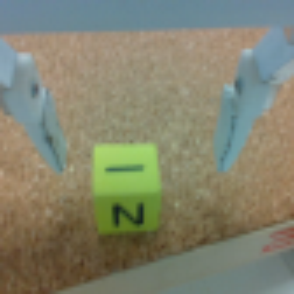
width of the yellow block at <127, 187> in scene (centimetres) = 3
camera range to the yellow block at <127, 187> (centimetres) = 19
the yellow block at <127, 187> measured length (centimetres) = 5
